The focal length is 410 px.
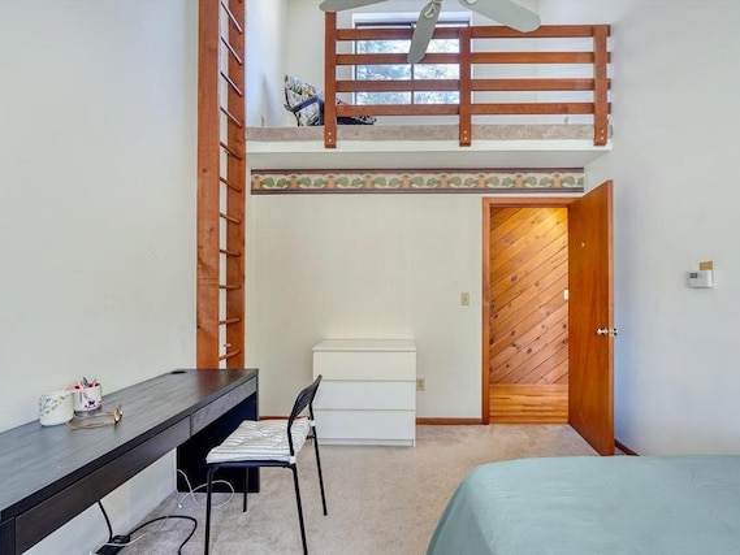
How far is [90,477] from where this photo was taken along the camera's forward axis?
3.45 ft

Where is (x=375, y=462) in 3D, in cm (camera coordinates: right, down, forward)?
(4, 126, 277)

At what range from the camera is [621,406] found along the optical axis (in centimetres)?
288

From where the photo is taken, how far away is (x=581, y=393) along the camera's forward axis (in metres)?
3.13

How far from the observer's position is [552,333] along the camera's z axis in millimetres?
4733

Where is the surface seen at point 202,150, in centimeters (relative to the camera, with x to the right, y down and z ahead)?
(-103, -78, 250)

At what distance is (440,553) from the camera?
1.33 metres

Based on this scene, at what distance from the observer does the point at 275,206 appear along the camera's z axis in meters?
3.51

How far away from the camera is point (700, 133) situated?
2.09 metres

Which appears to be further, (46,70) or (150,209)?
(150,209)

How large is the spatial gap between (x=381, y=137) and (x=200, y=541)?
2620mm

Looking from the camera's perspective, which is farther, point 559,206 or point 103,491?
point 559,206

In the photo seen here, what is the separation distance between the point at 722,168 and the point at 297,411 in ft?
7.54

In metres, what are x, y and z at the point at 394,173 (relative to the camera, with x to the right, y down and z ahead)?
(0.21, -0.89, 3.47)

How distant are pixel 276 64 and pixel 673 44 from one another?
3.16 metres

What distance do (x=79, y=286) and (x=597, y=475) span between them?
1.97 m

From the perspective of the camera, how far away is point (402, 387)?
9.79 ft

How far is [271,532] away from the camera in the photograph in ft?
6.52

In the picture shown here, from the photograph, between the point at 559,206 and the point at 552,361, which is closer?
the point at 559,206

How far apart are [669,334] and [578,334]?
2.79 feet

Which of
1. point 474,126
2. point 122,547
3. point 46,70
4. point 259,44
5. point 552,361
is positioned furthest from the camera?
point 552,361

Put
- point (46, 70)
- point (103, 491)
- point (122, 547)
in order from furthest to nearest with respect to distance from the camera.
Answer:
point (122, 547)
point (46, 70)
point (103, 491)

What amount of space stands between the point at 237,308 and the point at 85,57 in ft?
5.92
